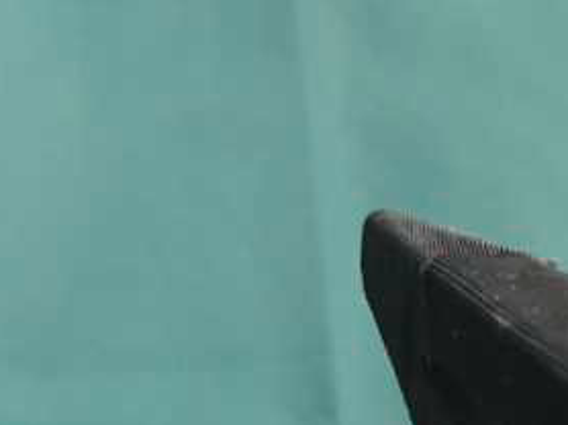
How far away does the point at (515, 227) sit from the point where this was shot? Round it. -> 21 in.
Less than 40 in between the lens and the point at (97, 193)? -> Yes.
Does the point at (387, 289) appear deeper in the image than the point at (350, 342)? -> No.
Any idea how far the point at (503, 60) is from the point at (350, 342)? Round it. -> 7 in.
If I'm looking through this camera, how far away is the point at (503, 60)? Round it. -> 23 in.
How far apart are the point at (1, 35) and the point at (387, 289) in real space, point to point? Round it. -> 17 in.
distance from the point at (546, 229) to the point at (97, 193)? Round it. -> 7 in.
